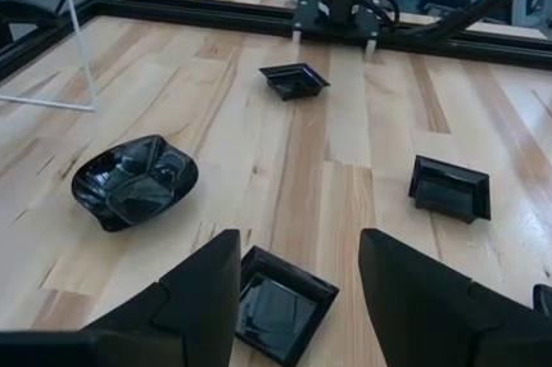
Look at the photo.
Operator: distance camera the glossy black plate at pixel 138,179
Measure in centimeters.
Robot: ~30 centimeters
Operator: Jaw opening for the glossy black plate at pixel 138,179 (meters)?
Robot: ~0.08 meters
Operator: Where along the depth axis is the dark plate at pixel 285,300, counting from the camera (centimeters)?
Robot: ~25 centimeters
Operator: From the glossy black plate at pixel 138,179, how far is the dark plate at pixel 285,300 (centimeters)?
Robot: ~14 centimeters
